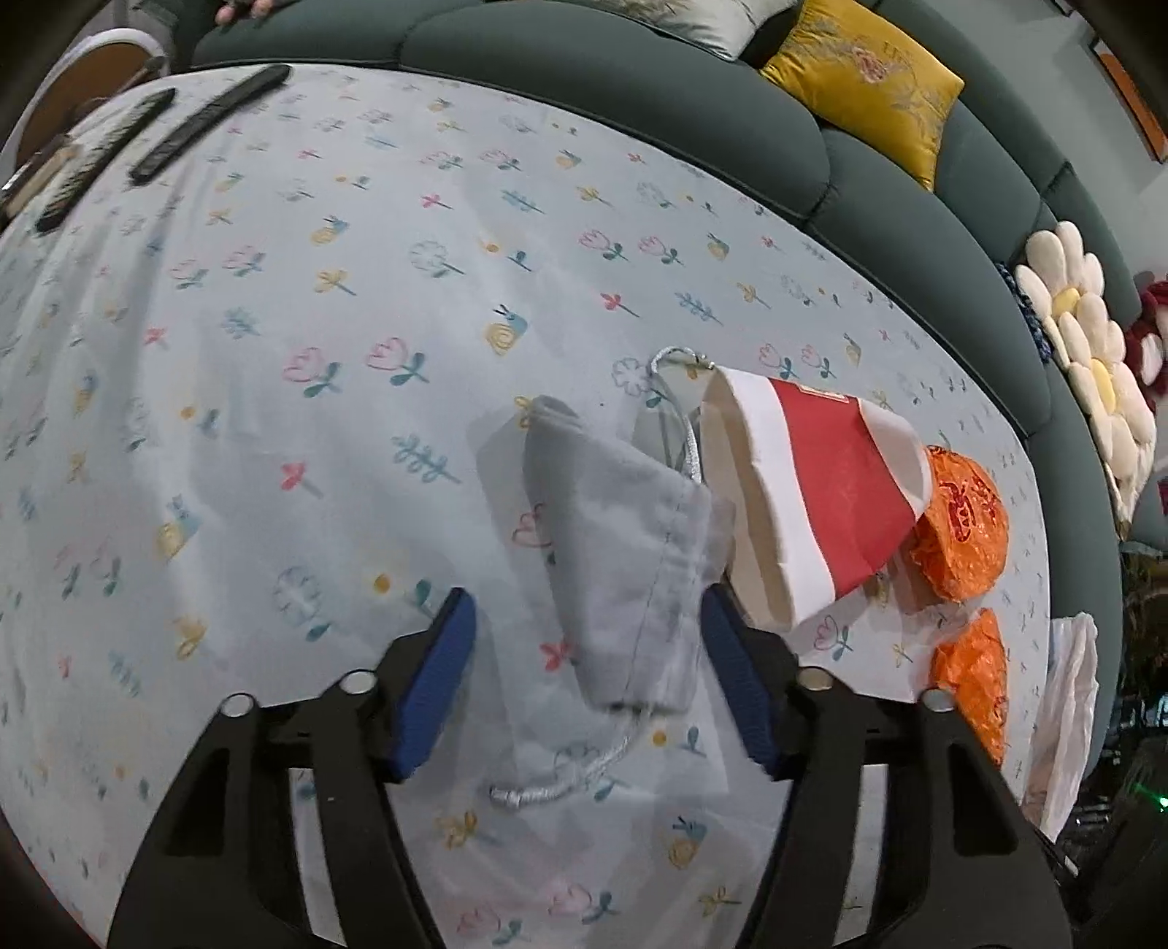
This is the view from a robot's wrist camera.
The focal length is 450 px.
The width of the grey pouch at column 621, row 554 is 52 millimeters.
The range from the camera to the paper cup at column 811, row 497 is 133 millimeters.
